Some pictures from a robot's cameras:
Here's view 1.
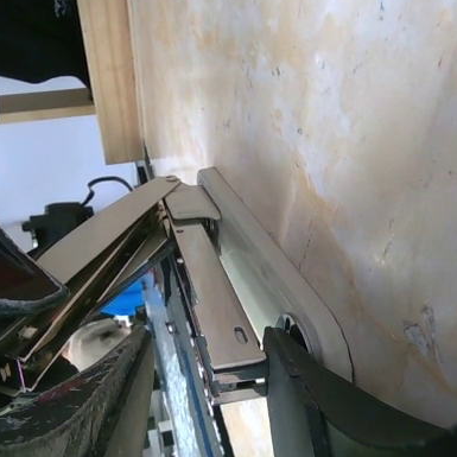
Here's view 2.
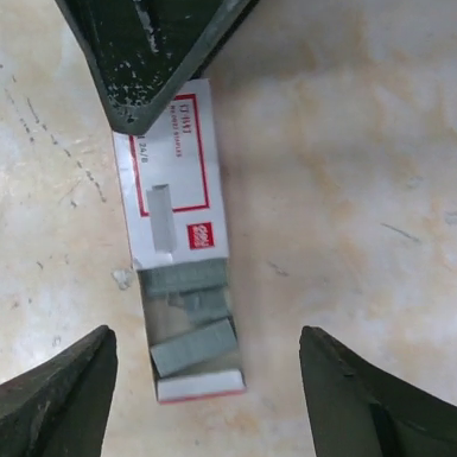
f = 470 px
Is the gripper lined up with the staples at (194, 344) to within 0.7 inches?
no
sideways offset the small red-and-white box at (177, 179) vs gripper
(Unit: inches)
The lateral offset of the small red-and-white box at (177, 179) from the gripper fingertips is 0.5 inches to the left.
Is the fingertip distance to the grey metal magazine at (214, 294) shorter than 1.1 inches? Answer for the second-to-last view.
yes
